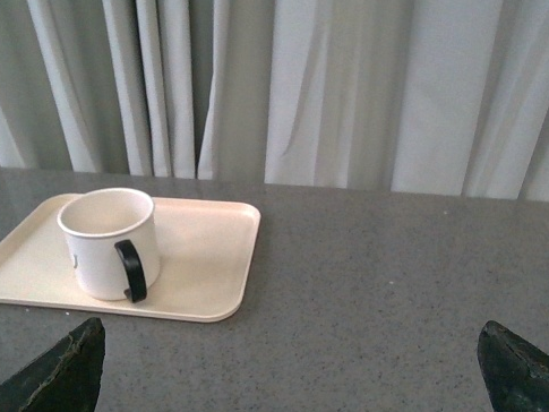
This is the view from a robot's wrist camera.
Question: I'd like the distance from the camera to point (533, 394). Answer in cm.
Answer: Around 8.2 centimeters

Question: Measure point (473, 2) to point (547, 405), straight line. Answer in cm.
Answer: Around 54.5 centimeters

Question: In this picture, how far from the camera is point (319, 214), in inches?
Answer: Around 24.9 inches

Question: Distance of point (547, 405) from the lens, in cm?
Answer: Around 7.9 centimeters

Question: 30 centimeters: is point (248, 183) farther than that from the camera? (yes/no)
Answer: Yes

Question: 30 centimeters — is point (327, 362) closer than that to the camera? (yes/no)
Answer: No

